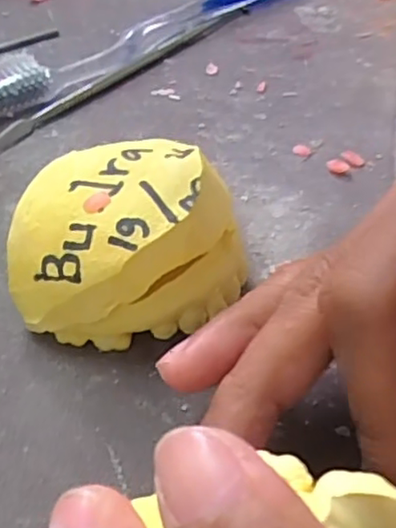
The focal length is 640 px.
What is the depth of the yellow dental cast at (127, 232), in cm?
16.7
